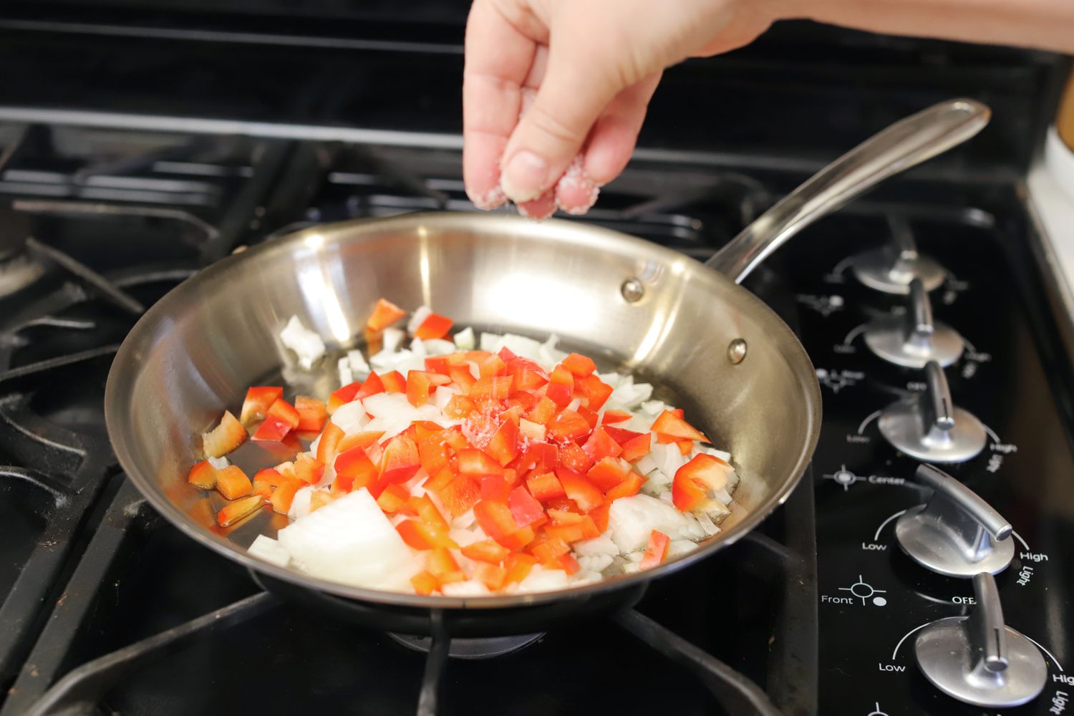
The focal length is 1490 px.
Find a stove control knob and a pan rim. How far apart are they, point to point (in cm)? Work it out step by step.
Stove control knob: pixel (981, 655), depth ≈ 50.6 cm
Pan rim: pixel (410, 598), depth ≈ 46.5 cm
Offset in the image plane ≈ 19.1 cm
Depth offset = 50.6 − 46.5 = 4.1 cm
Distance = √(offset in the image plane² + depth offset²) = √(19.1² + 4.1²) = 19.5 cm
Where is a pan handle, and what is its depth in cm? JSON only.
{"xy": [852, 180], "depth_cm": 65.3}
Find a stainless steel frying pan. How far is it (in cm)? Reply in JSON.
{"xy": [498, 293], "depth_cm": 69.8}
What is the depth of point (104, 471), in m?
0.573
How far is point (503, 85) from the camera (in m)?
0.617
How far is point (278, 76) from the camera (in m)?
0.817
